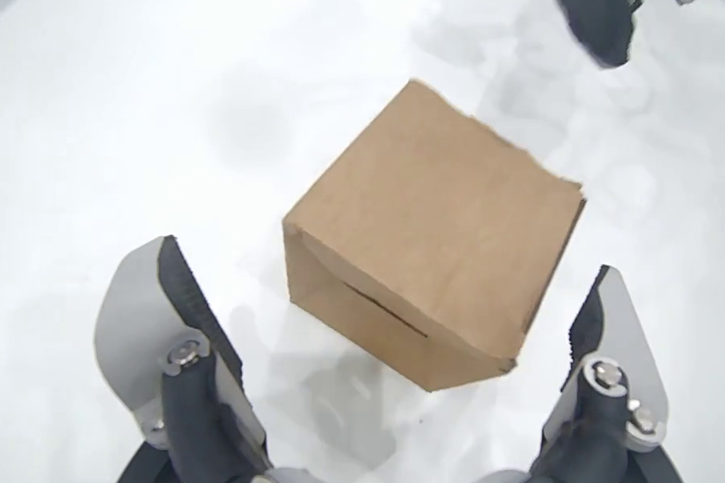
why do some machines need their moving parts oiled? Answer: oil cuts down friction so the parts move smoothly and wear out more slowly.
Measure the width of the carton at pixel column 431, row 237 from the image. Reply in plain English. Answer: To grasp the carton at pixel column 431, row 237, the gripper must open about 7.8 cm.
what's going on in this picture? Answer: a brown cardboard box sits on a white surface between the two open jaws of a gripper, with a dark object partly visible at the top right.
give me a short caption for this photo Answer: gripper reaching toward a cardboard box
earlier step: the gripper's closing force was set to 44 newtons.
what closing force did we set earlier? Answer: it was set to 44 newtons.
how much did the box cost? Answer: can't tell from the photo
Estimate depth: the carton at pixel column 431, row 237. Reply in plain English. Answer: The carton at pixel column 431, row 237 appears at a camera distance of 11.8 cm.
